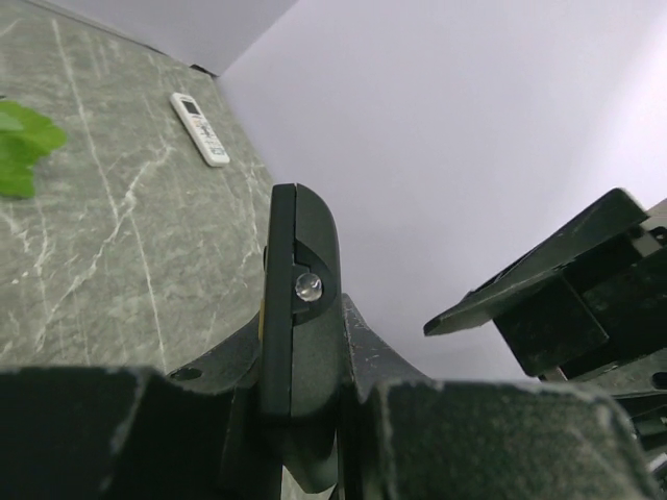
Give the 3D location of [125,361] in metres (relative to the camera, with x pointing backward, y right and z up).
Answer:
(-0.370, -0.189, -0.100)

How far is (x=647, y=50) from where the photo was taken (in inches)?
24.54

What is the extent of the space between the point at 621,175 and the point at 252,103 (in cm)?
69.4

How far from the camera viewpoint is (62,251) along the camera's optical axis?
1.229ft

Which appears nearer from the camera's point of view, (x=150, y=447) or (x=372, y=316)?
(x=150, y=447)

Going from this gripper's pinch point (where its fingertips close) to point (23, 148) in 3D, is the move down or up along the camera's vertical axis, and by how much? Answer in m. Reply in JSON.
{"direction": "up", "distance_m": 0.110}

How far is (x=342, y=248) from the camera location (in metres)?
0.839

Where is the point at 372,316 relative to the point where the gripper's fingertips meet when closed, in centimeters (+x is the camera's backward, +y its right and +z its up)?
(-69.2, 8.9, -11.3)

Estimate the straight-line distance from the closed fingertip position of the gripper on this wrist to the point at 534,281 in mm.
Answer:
116

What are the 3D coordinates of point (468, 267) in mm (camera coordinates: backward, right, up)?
(-764, 255, -27)

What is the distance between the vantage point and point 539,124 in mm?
687

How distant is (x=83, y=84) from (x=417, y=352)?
2.337ft

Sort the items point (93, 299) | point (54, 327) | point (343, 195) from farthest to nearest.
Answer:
point (343, 195)
point (93, 299)
point (54, 327)

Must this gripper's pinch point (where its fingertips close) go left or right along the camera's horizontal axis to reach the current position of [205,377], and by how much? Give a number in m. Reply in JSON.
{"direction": "left", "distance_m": 0.017}

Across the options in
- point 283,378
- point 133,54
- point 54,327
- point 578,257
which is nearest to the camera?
point 283,378

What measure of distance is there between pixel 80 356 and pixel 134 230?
16.5 centimetres

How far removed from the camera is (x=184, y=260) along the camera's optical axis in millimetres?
501

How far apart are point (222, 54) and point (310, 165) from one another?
0.284 m

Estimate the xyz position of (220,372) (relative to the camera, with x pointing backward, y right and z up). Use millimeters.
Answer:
(-77, -21, -23)

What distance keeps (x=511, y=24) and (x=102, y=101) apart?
2.112 ft

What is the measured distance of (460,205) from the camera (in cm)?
75.0

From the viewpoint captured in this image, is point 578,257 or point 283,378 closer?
point 283,378

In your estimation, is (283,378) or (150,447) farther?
(283,378)

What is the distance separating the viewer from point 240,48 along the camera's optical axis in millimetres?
825

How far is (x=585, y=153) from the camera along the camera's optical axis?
0.672 m

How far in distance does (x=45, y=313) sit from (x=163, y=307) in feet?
0.382

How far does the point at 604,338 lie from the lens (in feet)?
0.671
